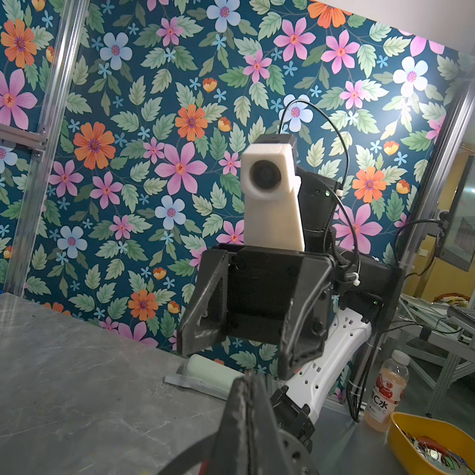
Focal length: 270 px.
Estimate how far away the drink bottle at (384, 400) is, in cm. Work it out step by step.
Actual size ~ 20.1 cm
Edge pixels: (374, 429), (402, 352)
Size in the image = sqrt((402 - 374)**2 + (429 - 352)**2) = 82 px
Distance = focal length * actual size / size in the image = 270 * 20.1 / 82 = 66.2 cm
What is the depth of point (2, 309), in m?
0.652
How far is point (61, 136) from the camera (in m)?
0.742
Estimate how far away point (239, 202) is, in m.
0.738
